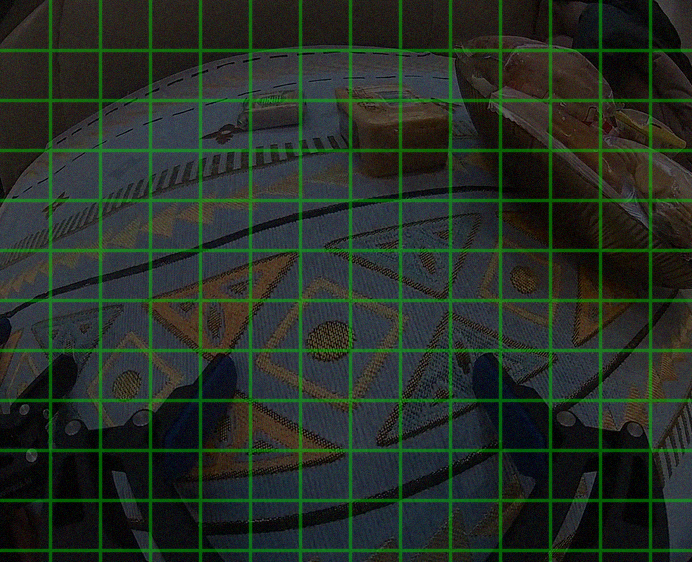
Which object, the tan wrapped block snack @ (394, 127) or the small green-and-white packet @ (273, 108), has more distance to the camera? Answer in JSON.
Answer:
{"value": "small green-and-white packet"}
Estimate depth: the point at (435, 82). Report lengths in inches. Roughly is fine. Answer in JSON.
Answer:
{"value_in": 10}
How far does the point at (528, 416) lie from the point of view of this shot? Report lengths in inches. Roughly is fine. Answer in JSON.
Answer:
{"value_in": 3}
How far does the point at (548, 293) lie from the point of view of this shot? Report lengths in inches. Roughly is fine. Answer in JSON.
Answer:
{"value_in": 5}
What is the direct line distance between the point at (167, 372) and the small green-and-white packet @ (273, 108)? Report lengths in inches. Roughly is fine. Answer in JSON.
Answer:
{"value_in": 8}
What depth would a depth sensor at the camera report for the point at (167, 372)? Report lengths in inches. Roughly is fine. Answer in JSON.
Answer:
{"value_in": 4}
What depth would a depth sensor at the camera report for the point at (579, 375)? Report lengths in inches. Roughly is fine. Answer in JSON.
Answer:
{"value_in": 4}
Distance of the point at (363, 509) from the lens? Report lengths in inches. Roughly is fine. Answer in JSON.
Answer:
{"value_in": 3}
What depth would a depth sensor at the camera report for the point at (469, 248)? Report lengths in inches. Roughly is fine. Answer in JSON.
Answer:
{"value_in": 6}
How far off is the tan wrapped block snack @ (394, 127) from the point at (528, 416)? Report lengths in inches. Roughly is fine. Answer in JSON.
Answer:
{"value_in": 6}
